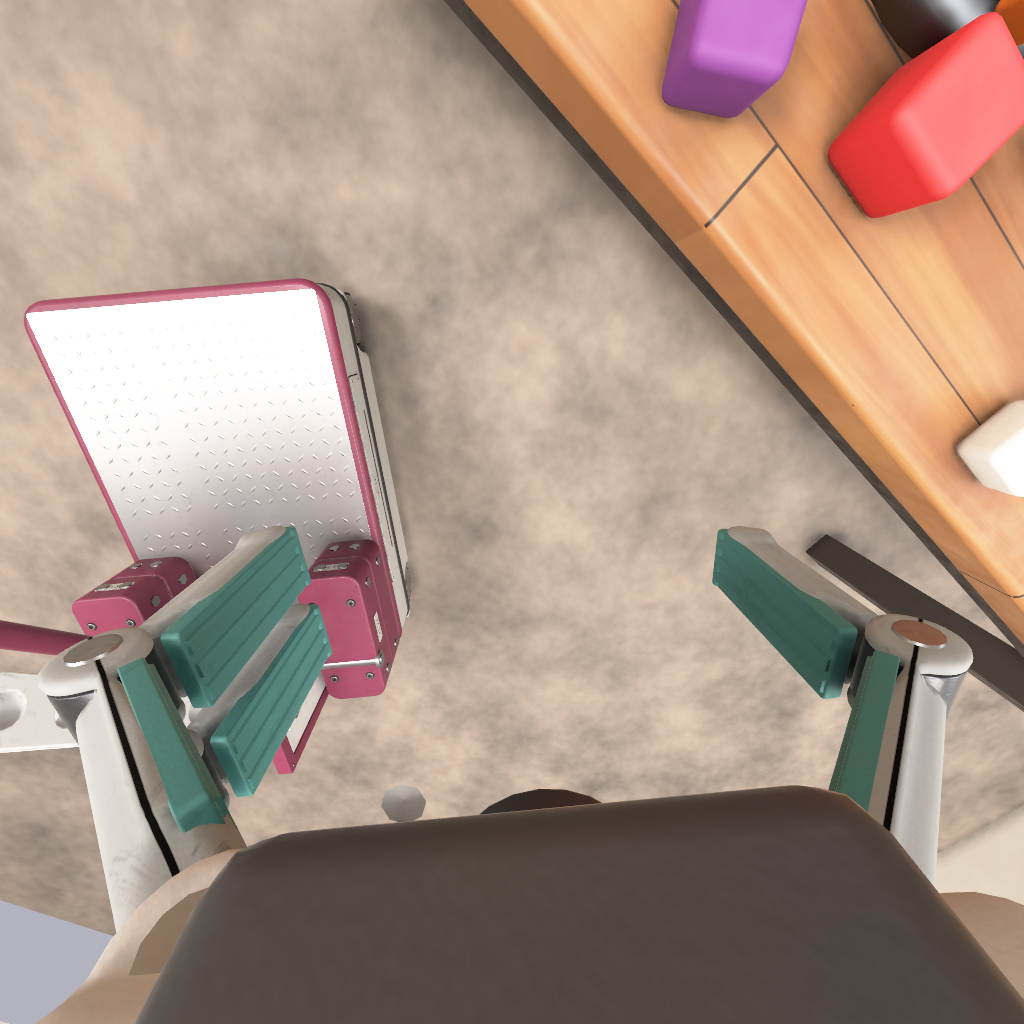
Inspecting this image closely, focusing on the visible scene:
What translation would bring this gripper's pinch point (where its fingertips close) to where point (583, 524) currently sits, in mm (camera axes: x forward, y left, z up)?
(1078, -197, -16)

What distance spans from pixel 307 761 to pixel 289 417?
128.1 cm

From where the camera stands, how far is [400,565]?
108.1cm

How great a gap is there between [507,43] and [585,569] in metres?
1.115

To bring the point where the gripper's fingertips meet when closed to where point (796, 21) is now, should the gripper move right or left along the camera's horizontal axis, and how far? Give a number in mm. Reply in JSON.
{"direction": "right", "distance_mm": 130}

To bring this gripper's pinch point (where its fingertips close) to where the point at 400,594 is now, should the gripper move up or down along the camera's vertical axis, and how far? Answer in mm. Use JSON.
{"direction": "down", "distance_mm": 184}

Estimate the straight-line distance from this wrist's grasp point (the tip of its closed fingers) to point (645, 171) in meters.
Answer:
0.284

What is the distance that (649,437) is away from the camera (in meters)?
1.122

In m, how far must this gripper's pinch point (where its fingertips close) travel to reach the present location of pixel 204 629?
0.077

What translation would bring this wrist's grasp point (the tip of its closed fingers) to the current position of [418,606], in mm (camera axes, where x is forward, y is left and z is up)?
(1159, 278, -261)

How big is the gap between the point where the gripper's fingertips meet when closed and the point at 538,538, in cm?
109.3

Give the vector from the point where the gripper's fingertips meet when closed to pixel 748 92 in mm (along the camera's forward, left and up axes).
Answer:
(90, -119, 232)

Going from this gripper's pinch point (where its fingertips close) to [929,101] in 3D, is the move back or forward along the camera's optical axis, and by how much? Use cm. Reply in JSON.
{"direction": "forward", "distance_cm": 7.7}

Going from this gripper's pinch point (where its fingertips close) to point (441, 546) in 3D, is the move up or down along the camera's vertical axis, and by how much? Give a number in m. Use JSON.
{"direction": "down", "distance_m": 0.078}

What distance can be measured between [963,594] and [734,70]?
178.9 centimetres

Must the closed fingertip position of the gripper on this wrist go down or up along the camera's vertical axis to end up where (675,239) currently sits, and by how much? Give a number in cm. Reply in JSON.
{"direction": "up", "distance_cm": 21.6}

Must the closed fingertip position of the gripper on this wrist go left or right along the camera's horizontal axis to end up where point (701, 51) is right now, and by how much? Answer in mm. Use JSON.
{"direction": "right", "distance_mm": 88}

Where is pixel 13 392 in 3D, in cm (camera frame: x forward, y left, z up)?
(102.1, 116.7, 28.0)

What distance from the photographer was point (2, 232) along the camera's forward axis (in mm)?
902

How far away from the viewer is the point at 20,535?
115.6 cm
